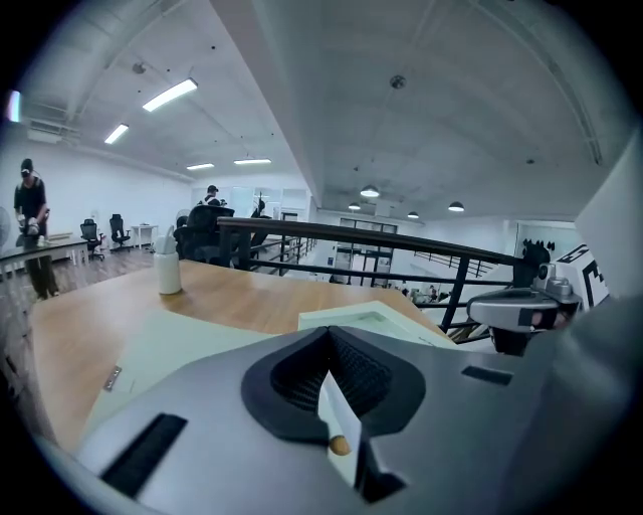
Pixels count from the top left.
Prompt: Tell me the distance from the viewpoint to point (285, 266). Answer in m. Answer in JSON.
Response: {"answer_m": 0.827}

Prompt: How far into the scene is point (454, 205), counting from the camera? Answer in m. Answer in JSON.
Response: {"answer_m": 4.002}

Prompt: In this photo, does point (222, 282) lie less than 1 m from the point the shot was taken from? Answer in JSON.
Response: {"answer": true}

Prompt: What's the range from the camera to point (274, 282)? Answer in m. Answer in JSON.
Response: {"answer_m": 0.621}

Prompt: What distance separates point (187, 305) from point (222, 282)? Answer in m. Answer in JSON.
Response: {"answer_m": 0.199}

